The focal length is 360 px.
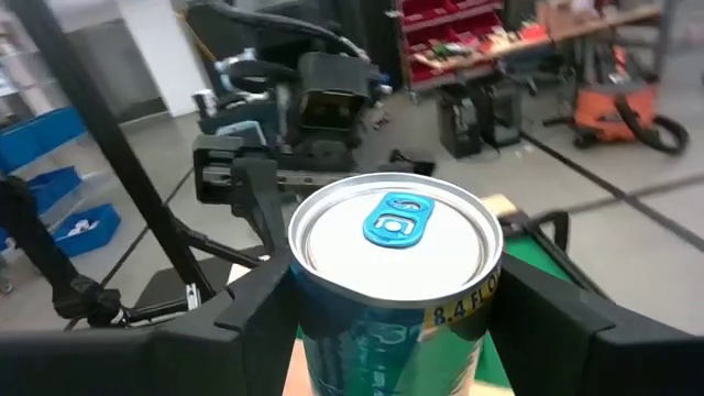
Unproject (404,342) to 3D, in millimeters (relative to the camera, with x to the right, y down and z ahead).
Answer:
(12, 33, 81)

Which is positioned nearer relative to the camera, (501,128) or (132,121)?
(501,128)

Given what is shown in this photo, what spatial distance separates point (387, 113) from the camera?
4.375 meters

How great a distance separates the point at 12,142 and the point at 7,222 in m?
3.369

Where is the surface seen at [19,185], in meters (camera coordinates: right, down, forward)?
(-0.611, -0.027, 0.642)

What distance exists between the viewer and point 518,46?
109.51 inches

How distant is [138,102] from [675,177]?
5.970m

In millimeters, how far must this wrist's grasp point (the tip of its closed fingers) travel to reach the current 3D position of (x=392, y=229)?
18

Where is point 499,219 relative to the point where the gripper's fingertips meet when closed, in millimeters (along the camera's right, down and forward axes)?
(329, 27, 711)

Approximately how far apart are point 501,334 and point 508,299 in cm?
1.1

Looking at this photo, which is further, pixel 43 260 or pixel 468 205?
pixel 43 260

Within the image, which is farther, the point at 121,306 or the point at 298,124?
the point at 121,306

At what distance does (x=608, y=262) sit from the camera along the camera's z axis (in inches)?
67.28

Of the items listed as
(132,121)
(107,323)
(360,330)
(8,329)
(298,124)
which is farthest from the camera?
(132,121)

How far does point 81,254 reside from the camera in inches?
122.25

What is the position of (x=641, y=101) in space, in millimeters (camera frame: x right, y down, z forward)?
(1993, -677, 2422)

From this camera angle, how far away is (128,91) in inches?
194.41

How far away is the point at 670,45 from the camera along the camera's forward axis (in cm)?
291.2

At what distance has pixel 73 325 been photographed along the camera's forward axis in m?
2.271

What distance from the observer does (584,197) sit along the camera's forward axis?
2176mm

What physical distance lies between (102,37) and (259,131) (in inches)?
143.85

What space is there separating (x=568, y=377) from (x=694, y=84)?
4.373m

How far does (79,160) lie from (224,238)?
2798 mm

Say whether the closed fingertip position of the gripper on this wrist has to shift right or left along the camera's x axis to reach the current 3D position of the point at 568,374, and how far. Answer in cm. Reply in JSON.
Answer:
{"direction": "right", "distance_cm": 3.0}

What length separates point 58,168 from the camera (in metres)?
3.785

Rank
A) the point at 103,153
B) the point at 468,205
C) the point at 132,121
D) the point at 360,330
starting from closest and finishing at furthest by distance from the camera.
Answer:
the point at 360,330
the point at 468,205
the point at 103,153
the point at 132,121

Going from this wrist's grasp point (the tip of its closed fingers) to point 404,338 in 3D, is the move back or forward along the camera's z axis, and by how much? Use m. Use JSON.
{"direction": "back", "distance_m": 0.029}
